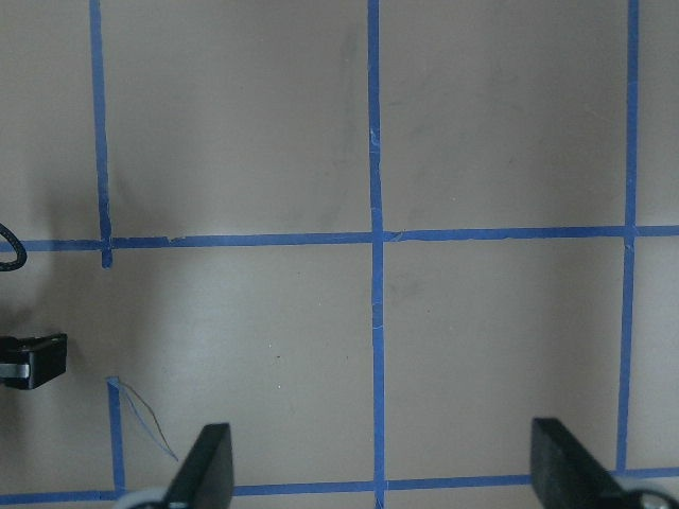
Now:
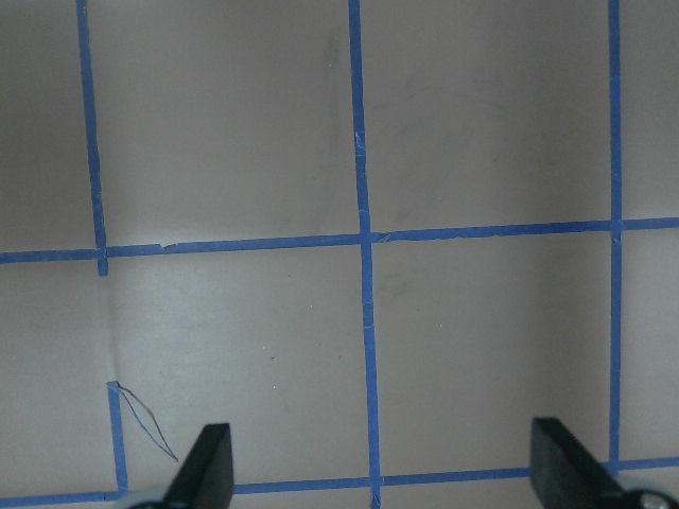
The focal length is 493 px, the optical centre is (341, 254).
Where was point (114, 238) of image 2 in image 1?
[119, 229]
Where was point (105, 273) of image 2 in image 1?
[109, 264]
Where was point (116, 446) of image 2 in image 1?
[114, 444]
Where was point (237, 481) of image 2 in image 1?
[237, 483]
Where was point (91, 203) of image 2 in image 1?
[97, 192]
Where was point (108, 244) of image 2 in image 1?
[113, 235]
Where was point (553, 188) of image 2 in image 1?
[567, 191]
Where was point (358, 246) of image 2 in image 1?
[369, 245]
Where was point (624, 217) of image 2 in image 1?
[637, 223]
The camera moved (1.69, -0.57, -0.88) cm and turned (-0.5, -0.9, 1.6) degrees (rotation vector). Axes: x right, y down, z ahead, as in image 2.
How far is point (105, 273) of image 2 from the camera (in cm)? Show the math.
Match in image 1: (109, 264)
Lens distortion: small
Without the rotation = (109, 264) rotated by (0.5, 0.9, -1.6) degrees = (119, 266)
Parallax in x = 119 − 105 = 14 px
Pixels from centre = 119 − 341 = -222 px
Depth = (focal length × move right − pixels from centre × move ahead) ÷ parallax = (493 × 1.69 − (-222) × (-0.88)) ÷ 14 = (833.17 − 195.36) ÷ 14 = 637.81 ÷ 14 = 45.6 cm
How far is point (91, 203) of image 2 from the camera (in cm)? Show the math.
Match in image 1: (97, 192)
Lens distortion: small
Without the rotation = (97, 192) rotated by (0.5, 0.9, -1.6) degrees = (105, 195)
Parallax in x = 105 − 91 = 14 px
Pixels from centre = 105 − 341 = -236 px
Depth = (focal length × move right − pixels from centre × move ahead) ÷ parallax = (493 × 1.69 − (-236) × (-0.88)) ÷ 14 = (833.17 − 207.68) ÷ 14 = 625.49 ÷ 14 = 44.7 cm
